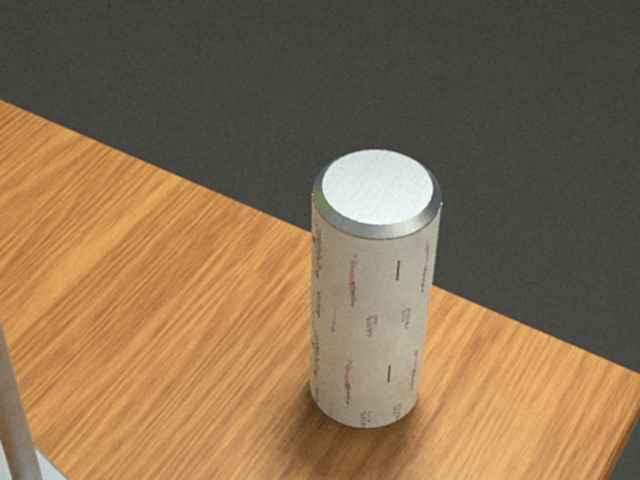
direct distance pixel (2,189)–the can near (371,285):
0.281 metres
nearer the camera, pixel (254,368) or pixel (2,189):
pixel (254,368)
the can near (371,285) z-depth:
0.490 metres
nearer the camera, pixel (332,371) or pixel (39,54):
pixel (332,371)
depth to pixel (44,459):
0.536 metres
viewer distance to pixel (177,36):
1.982 metres
pixel (346,352) z-depth:
0.524 metres
